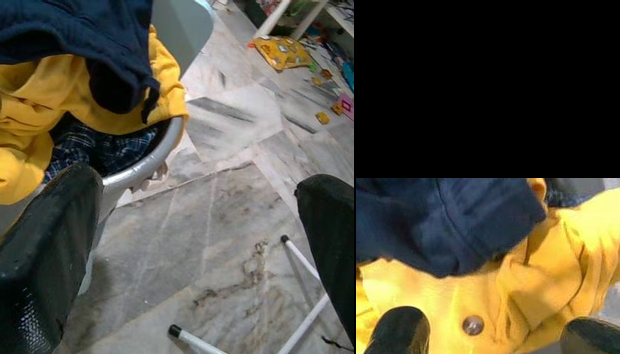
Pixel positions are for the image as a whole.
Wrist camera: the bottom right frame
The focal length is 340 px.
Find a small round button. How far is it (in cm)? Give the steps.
Location: (472, 325)
Opposite edges: (462, 325), (483, 325)
Span in pixels = 483 - 462 = 21 px
Physical span ≈ 1.2 cm
Distance = focal length * physical span / span in pixels = 340 * 1.2 / 21 = 19.4 cm
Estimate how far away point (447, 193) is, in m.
0.180
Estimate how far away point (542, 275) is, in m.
0.207
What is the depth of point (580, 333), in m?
0.090
